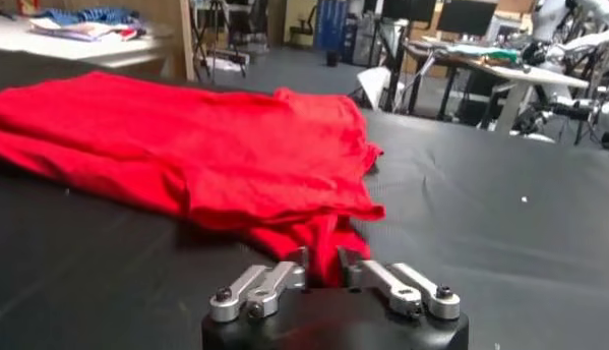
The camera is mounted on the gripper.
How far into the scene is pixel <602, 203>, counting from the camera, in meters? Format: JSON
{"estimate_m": 0.370}
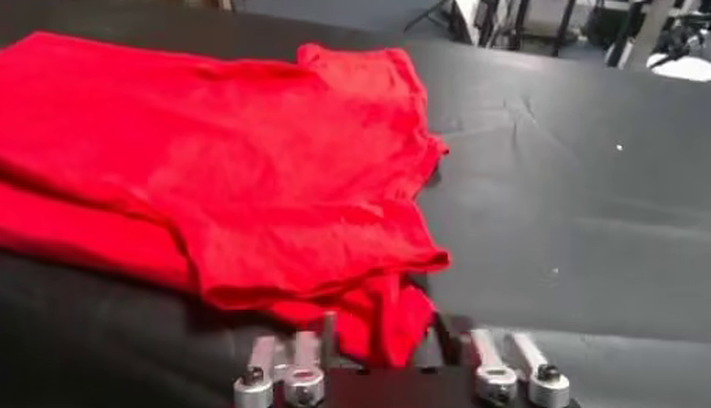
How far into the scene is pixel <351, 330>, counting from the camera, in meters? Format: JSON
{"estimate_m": 0.257}
